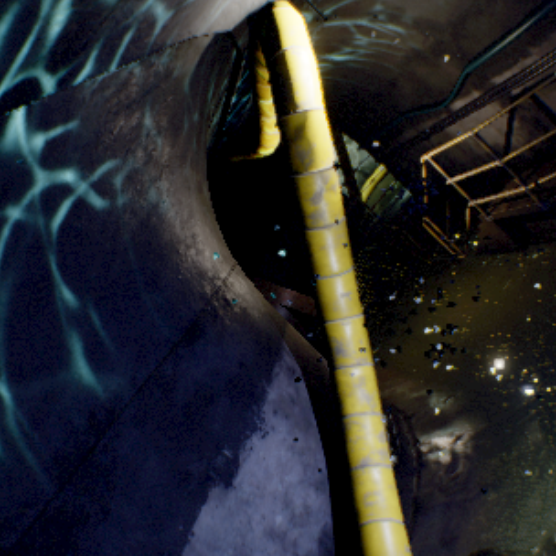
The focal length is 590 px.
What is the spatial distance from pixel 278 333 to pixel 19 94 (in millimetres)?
3946

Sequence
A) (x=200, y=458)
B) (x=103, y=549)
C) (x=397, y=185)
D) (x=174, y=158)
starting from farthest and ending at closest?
(x=397, y=185) > (x=174, y=158) > (x=200, y=458) > (x=103, y=549)

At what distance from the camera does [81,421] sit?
3923 mm

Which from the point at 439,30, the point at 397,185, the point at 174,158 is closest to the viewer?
the point at 174,158

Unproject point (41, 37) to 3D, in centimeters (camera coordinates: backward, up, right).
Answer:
(-258, 106, -105)

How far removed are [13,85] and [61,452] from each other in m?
2.28

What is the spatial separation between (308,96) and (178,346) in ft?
7.76

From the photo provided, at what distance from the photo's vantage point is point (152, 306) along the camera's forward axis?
481 cm

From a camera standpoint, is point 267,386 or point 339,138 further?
point 339,138

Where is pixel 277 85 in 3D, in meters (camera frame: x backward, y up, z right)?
(-5.00, 1.63, -0.02)

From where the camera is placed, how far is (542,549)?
14.6 feet

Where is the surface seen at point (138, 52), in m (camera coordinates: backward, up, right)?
(-3.73, 1.44, -0.90)

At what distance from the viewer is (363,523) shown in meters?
4.71

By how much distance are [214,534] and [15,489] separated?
1.55 m

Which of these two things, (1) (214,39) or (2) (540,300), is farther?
(2) (540,300)

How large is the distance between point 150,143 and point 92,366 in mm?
1880

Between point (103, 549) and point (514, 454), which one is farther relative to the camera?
point (514, 454)

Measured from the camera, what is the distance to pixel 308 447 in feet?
17.5

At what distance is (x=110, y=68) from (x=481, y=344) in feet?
20.5

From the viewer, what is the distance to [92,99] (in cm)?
381

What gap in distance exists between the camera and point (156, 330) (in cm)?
477

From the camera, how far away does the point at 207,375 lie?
500 centimetres

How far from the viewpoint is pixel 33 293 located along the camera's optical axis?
3.72 m
